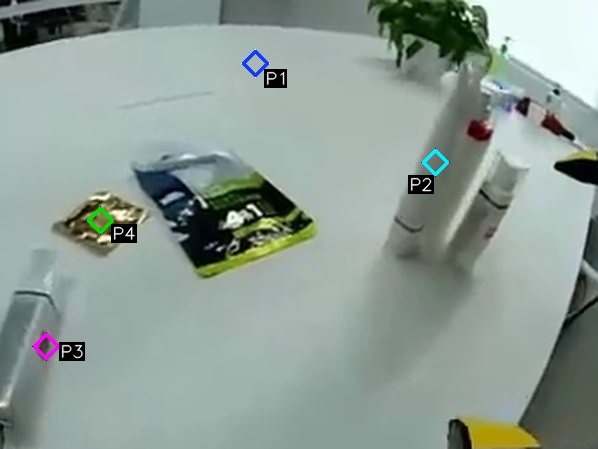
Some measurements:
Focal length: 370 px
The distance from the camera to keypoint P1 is 74 cm.
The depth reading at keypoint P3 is 18 cm.
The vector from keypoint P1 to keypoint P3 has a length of 71 cm.
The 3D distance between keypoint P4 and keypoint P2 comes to 28 cm.
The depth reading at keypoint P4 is 28 cm.
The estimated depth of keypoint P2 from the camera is 28 cm.
